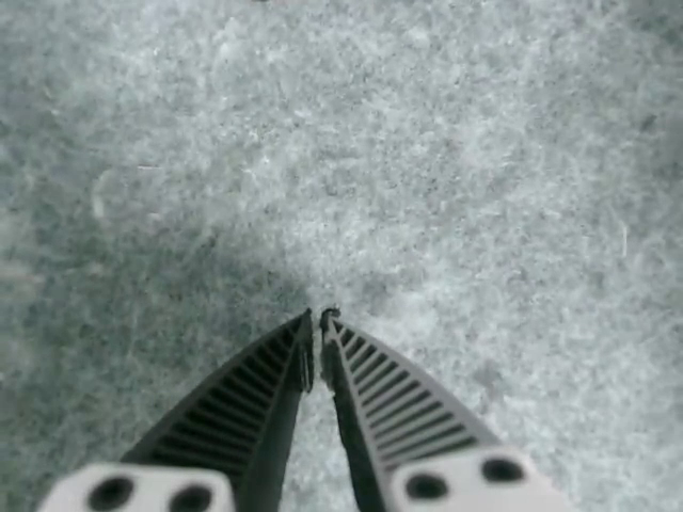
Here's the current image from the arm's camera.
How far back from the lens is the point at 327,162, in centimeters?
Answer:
Roughly 13.5 cm.
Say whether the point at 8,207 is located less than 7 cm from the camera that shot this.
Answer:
No.
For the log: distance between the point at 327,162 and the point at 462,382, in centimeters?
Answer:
Roughly 7.2 cm.
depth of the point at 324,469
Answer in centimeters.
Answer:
Roughly 12.9 cm.
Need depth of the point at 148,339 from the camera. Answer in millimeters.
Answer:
Roughly 129 mm.
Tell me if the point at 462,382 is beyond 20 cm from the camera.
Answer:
No.
